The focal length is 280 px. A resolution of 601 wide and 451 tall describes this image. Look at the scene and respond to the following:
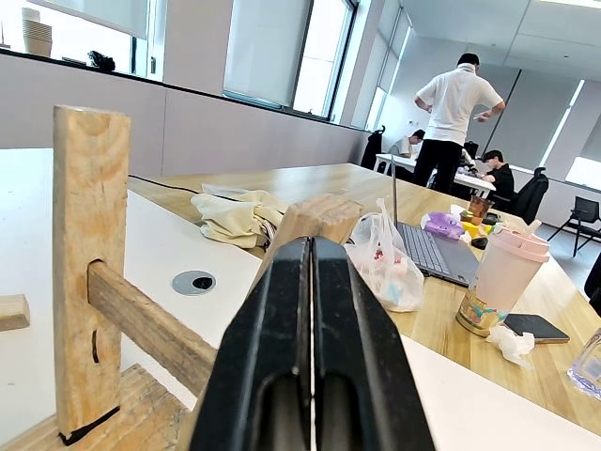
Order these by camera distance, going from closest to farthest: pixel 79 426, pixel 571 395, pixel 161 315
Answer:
pixel 161 315, pixel 79 426, pixel 571 395

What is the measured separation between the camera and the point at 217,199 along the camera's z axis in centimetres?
55.2

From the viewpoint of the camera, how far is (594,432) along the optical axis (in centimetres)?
33.0

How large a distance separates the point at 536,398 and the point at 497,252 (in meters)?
0.20

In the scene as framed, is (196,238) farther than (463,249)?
No

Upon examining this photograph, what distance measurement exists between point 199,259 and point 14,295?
0.695 ft

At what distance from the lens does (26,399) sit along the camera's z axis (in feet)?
0.70

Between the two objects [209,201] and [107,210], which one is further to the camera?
[209,201]

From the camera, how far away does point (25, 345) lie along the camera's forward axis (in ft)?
0.86

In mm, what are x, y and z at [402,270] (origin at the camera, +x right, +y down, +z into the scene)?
(168, 62, 502)

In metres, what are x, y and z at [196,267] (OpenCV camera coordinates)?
(-0.169, 0.049, 0.436)

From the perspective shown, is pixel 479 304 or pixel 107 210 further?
pixel 479 304

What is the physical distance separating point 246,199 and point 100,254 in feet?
1.50

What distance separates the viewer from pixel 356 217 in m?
0.14

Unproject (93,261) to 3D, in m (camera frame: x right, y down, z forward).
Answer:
(-0.116, 0.015, 0.155)

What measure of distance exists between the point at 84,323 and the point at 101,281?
0.04m

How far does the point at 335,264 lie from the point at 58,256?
0.505ft

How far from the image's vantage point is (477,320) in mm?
459

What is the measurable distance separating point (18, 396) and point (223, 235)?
0.34 meters

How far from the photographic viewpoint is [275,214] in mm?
574

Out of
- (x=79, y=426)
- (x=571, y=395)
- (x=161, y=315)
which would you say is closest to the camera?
(x=161, y=315)

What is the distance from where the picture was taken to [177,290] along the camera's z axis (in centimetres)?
37.8

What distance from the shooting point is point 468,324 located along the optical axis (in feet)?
1.53
